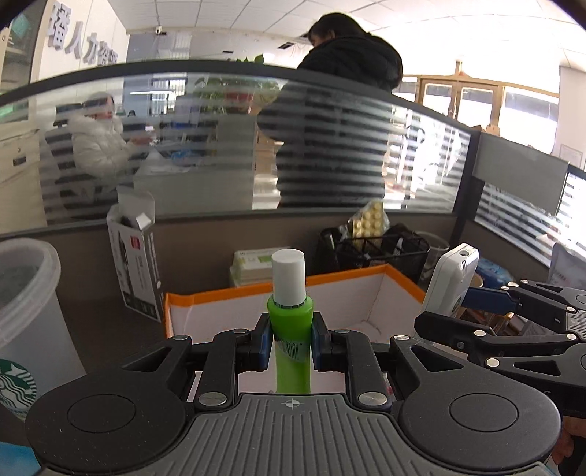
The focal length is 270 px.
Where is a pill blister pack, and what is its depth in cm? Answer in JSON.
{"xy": [368, 223], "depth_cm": 47.7}
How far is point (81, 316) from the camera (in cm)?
32.4
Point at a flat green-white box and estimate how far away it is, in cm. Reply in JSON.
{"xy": [253, 264], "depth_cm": 40.1}
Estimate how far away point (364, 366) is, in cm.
7.4
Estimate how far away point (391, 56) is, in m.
0.668
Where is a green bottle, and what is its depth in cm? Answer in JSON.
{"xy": [291, 330], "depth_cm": 11.4}
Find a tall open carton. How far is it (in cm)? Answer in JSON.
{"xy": [137, 256], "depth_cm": 30.2}
